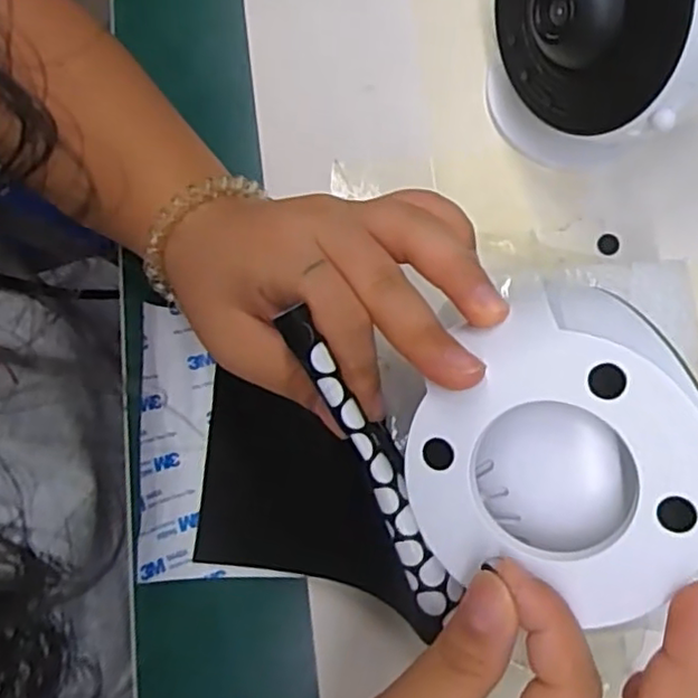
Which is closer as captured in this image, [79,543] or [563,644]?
[563,644]

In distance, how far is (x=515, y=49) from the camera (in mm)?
304

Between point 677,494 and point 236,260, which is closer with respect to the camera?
point 677,494

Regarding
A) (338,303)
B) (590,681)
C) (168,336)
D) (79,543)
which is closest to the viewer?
(590,681)

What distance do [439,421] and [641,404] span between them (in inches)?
2.25

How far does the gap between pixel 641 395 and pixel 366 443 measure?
80 millimetres

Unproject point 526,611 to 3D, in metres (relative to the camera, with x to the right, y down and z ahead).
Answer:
(0.049, 0.072, 0.190)

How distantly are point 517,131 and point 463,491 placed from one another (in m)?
0.209

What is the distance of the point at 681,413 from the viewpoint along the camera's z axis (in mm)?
182

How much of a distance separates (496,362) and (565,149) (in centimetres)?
18.0

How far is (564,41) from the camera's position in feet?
0.891

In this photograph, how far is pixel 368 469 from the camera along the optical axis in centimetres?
21.1

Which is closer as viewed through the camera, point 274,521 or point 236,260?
point 236,260

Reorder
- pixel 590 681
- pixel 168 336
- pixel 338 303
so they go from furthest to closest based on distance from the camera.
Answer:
pixel 168 336
pixel 338 303
pixel 590 681

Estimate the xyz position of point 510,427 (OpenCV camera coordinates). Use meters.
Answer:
(0.051, 0.025, 0.218)

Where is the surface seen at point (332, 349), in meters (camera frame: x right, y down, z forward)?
(-0.005, 0.000, 0.212)

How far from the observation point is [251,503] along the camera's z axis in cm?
31.5

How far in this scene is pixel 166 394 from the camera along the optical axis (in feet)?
1.046

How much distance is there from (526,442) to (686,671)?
2.90 inches

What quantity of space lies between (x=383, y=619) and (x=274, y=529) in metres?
0.062

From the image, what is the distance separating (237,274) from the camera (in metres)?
0.229

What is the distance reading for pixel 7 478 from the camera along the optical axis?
0.277 meters

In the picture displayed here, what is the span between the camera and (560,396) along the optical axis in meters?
0.193
